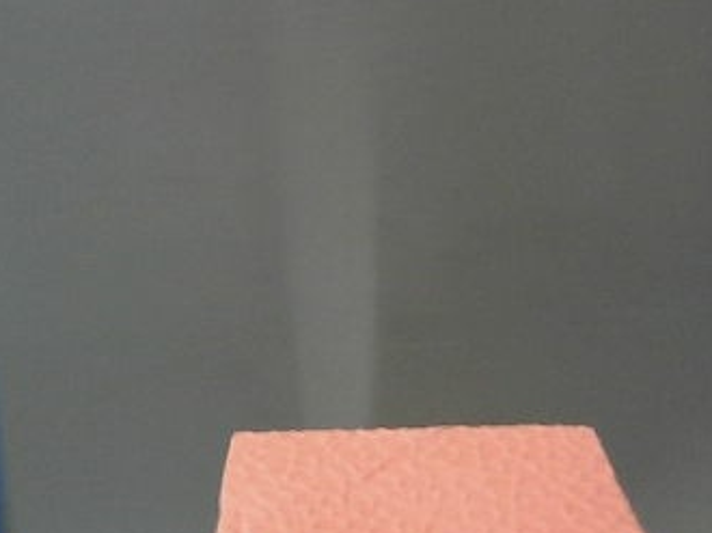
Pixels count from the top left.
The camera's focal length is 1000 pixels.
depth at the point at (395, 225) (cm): 21.5
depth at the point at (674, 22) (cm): 20.9
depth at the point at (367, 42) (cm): 21.0
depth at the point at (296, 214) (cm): 21.5
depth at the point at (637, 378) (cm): 21.8
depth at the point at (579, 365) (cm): 21.8
